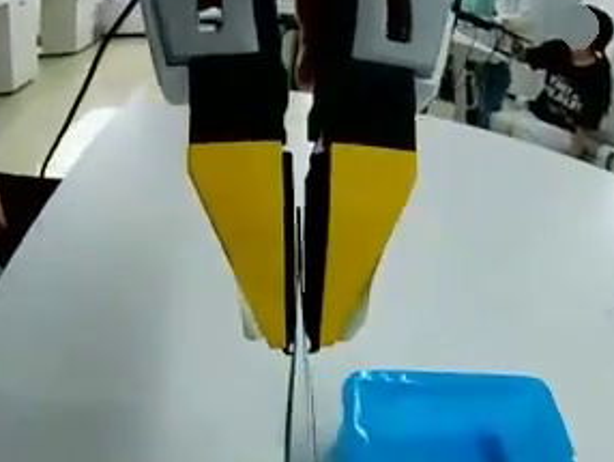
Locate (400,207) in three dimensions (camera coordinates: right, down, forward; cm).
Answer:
(2.1, -0.6, 10.4)

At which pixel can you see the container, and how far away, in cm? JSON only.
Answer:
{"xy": [475, 437], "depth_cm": 23.6}

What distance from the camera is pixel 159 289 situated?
307 millimetres

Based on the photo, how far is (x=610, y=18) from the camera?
1.555m

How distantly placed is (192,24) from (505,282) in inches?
14.42

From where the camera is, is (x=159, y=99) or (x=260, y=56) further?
(x=159, y=99)

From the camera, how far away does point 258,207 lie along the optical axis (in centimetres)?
9.9

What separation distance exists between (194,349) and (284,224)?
194 mm

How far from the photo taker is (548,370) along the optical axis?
0.304m

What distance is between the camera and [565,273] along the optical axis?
0.424 metres

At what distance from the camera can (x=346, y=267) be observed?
10.2cm

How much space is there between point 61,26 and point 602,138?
12.803ft

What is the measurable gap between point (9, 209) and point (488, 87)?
221.7 cm

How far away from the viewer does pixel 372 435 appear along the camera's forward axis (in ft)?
0.739

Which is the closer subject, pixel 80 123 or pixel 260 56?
pixel 260 56

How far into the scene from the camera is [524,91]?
2110 millimetres

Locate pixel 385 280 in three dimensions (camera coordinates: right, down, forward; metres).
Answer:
(0.062, 0.038, 0.357)

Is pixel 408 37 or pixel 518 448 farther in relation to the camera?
pixel 518 448
